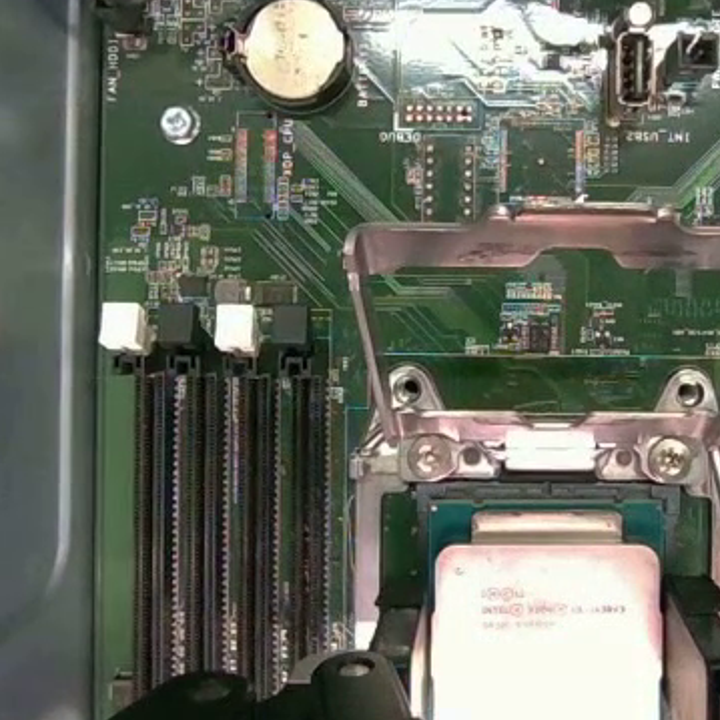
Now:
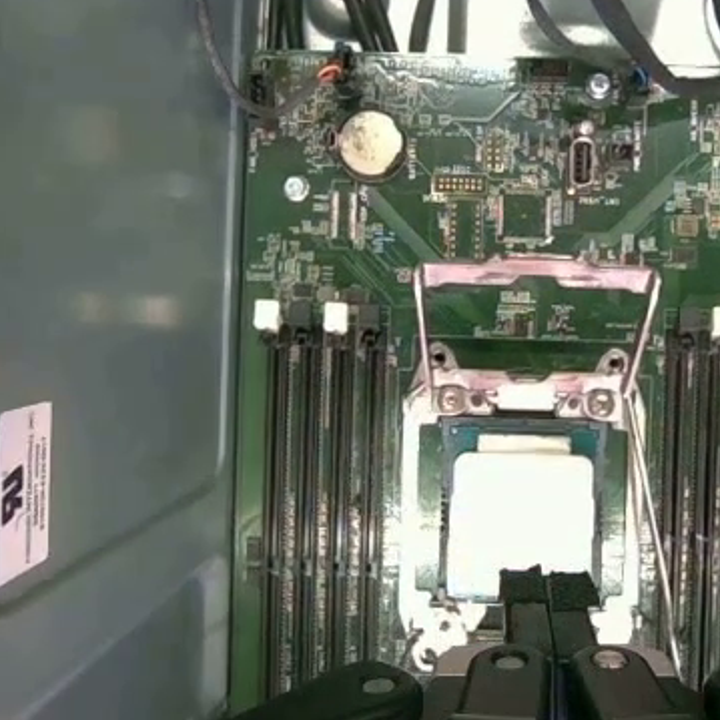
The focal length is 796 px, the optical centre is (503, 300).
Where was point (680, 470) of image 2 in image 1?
out of view
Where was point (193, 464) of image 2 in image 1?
out of view
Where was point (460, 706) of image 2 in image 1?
on the gripper
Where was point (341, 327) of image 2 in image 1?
[246, 344]
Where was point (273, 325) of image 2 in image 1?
[135, 343]
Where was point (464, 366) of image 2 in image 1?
[449, 401]
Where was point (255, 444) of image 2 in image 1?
[123, 530]
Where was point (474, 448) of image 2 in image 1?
[467, 532]
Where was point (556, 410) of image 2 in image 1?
[598, 468]
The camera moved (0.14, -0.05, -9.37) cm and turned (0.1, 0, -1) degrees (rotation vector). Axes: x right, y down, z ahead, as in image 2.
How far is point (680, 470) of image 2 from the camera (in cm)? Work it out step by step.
Same point in image 1: out of view, so can't triangulate
Estimated depth ≈ 25.3 cm
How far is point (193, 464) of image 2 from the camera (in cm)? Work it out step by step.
Same point in image 1: out of view, so can't triangulate
Estimated depth ≈ 22.5 cm
